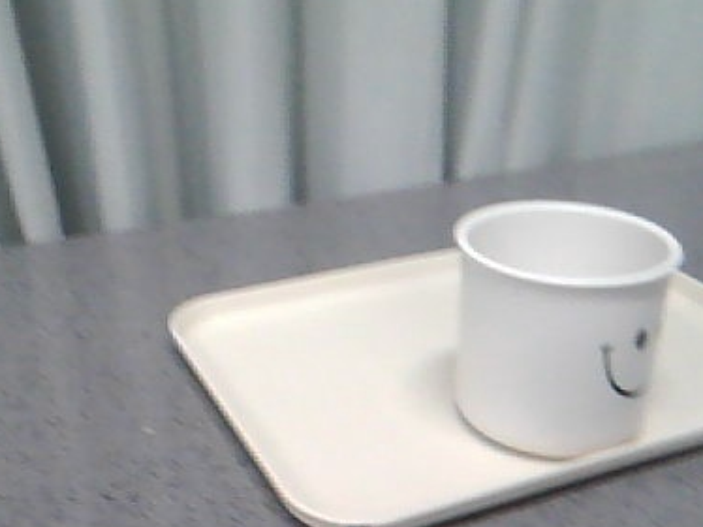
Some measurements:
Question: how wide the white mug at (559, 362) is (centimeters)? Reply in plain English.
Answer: Edge to edge, the white mug at (559, 362) spans 8 centimeters.

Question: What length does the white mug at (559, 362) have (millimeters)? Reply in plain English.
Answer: Taking its longest dimension, the white mug at (559, 362) measures about 122 millimeters.

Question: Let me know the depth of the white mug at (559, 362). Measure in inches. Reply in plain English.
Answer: From the viewpoint of this photo, the white mug at (559, 362) is 15 inches away.

